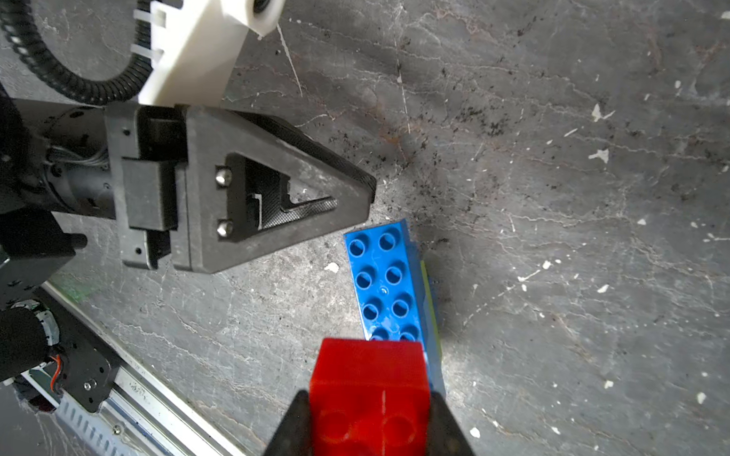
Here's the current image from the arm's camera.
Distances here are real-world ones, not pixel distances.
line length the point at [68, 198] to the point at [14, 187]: 2cm
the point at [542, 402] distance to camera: 22cm
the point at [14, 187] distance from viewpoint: 15cm
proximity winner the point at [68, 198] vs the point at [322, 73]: the point at [68, 198]
